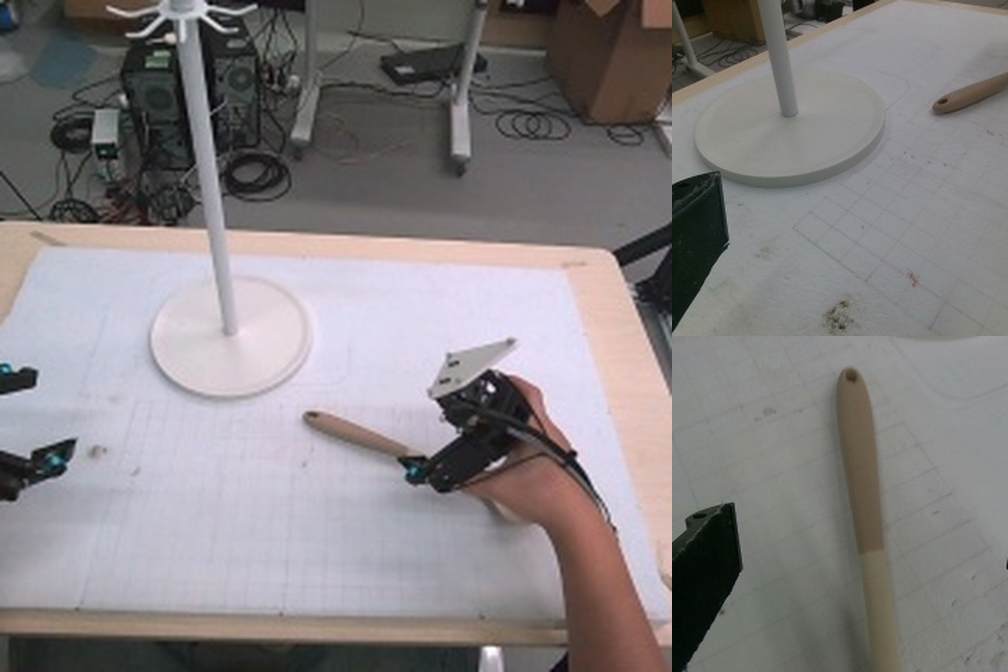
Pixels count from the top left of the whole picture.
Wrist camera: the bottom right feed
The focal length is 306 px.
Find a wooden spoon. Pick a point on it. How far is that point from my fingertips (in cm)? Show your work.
Where the fingertips would meet: pixel (865, 521), depth ~ 11.2 cm
Wooden spoon: pixel (863, 497), depth ~ 17.8 cm
Ahead = object depth - fingertip depth = 17.8 - 11.2 = 6.6 cm
Right of the fingertips ~ 0.4 cm
Down from the fingertips ~ -1.0 cm
Straight-line distance = sqrt(ahead**2 + right**2 + down**2) = sqrt(6.6**2 + 0.4**2 + (-1.0)**2) = 6.7 cm
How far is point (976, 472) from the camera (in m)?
0.197
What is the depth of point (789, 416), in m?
0.206
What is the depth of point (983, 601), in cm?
16.8
